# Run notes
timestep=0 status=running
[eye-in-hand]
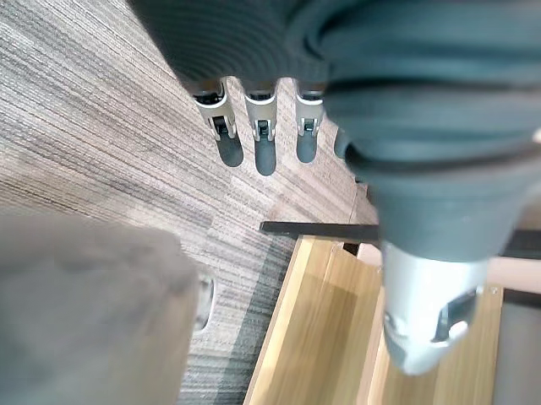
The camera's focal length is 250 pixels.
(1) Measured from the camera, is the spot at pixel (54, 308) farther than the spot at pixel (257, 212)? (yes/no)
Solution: no
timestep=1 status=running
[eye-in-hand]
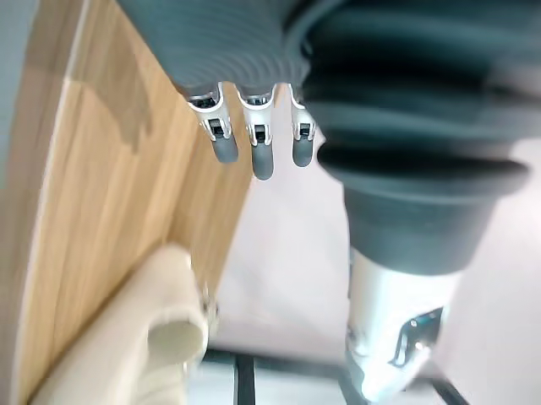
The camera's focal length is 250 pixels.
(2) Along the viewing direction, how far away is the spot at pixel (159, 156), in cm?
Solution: The spot at pixel (159, 156) lies at roughly 17.5 cm from the camera.
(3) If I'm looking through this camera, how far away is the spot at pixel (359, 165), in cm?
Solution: The distance from the camera to the spot at pixel (359, 165) is 5.8 cm.
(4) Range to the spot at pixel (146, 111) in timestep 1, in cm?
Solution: The spot at pixel (146, 111) in timestep 1 has a depth from the camera of 13.2 cm.
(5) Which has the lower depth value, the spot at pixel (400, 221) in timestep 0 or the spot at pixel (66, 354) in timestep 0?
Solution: Measured from the camera, the closer of the spot at pixel (400, 221) in timestep 0 and the spot at pixel (66, 354) in timestep 0 is the spot at pixel (400, 221) in timestep 0.
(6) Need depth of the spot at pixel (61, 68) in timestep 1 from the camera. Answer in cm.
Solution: The spot at pixel (61, 68) in timestep 1 sits 6.9 cm from the camera.
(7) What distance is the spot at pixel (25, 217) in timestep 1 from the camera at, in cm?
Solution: In camera coordinates, the spot at pixel (25, 217) in timestep 1 has a depth of 7.5 cm.
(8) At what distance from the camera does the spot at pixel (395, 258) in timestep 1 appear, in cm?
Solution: The spot at pixel (395, 258) in timestep 1 has a depth from the camera of 6.7 cm.
